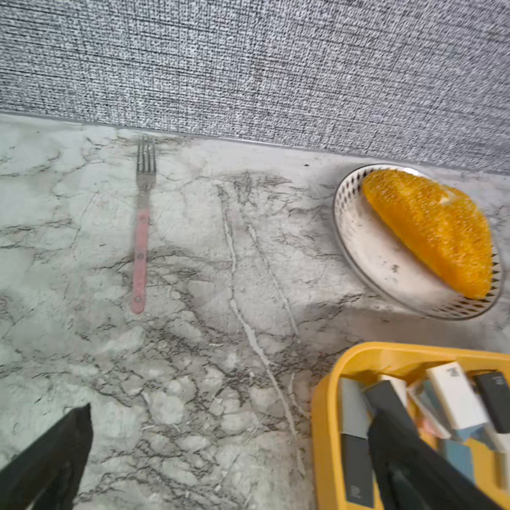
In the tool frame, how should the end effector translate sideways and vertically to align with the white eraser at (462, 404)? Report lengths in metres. 0.193 to the right, 0.114 down
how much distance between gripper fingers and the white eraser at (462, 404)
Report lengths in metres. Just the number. 0.243
